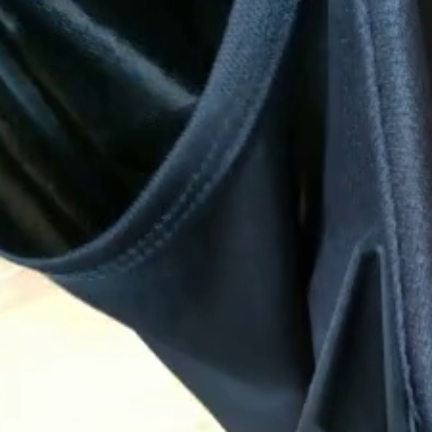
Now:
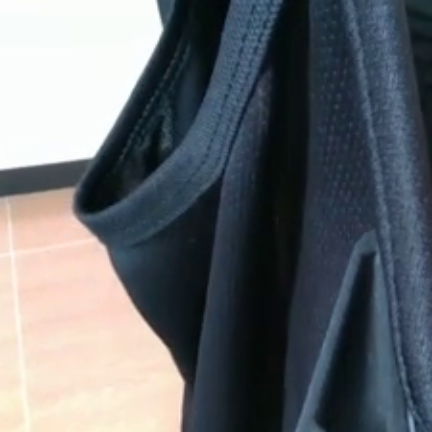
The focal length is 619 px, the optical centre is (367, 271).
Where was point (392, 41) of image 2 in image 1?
moved
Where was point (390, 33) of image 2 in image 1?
moved
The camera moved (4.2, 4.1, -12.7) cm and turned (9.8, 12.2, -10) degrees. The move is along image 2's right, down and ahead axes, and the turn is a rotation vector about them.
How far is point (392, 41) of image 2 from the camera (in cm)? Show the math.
Match in image 1: it moved, so can't triangulate
Estimated depth ≈ 10.8 cm
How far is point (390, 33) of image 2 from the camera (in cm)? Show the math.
Match in image 1: it moved, so can't triangulate
Estimated depth ≈ 10.8 cm
